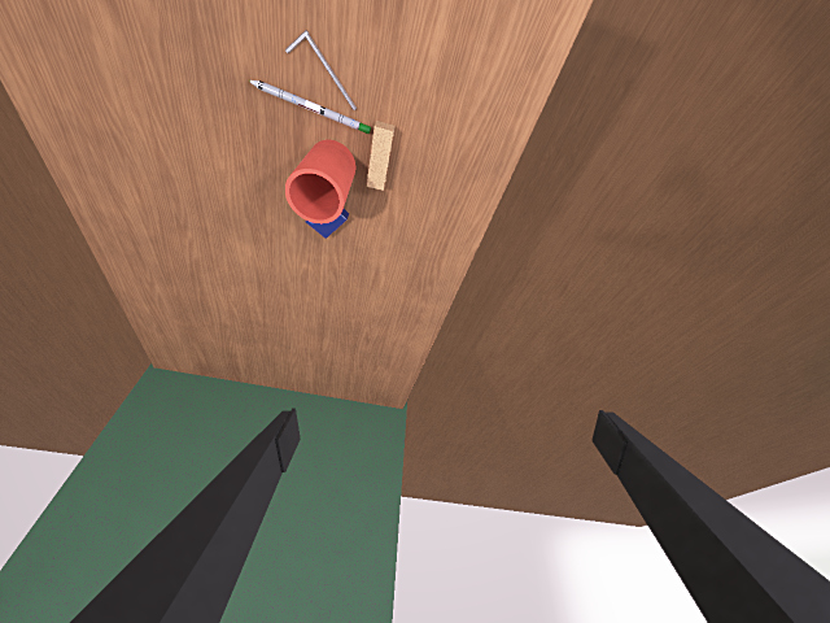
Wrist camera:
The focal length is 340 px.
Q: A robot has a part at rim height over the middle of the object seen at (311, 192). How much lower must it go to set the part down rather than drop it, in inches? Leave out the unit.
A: 3.4
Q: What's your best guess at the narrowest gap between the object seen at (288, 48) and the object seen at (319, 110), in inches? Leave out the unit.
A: 0.4
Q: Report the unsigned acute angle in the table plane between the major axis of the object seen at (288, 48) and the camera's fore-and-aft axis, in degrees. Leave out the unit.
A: 34
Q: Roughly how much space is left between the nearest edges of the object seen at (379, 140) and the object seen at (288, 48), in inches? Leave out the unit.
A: 1.0
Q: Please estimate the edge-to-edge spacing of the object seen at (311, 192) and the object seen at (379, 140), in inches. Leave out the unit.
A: 0.7
